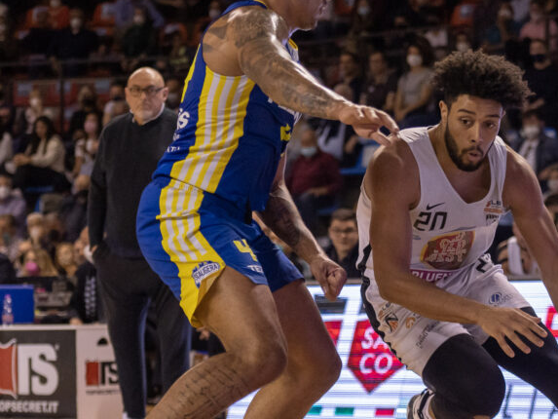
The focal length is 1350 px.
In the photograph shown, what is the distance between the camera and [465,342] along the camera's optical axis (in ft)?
15.3

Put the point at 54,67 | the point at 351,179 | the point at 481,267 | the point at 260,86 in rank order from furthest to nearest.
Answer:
1. the point at 54,67
2. the point at 351,179
3. the point at 481,267
4. the point at 260,86

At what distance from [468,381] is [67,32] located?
15.1 meters

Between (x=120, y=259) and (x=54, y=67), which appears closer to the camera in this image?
(x=120, y=259)

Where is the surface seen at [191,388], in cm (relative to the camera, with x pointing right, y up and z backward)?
(-26, -53, -401)

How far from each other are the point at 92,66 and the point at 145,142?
11.3 m

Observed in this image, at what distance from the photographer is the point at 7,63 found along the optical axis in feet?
60.7

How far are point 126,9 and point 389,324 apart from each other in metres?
14.7

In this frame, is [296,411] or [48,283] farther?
[48,283]

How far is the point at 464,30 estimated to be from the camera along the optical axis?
1494 centimetres

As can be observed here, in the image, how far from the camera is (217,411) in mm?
3988

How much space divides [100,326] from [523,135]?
5.14 m

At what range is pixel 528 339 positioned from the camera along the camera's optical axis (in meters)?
4.21

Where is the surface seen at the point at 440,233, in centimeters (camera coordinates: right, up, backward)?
(56, -8, -464)

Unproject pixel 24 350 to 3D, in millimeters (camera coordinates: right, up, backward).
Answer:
(-1957, -1084, -10379)

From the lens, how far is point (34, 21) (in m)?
20.1

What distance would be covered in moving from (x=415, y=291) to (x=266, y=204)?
0.56 meters

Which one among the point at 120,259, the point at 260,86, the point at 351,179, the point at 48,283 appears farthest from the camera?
the point at 351,179

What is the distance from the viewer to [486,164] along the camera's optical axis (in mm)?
4554

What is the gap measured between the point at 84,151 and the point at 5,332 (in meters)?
5.55

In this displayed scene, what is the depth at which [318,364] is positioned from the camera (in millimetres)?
4204

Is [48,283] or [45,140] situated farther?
[45,140]

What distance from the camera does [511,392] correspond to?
27.4 feet
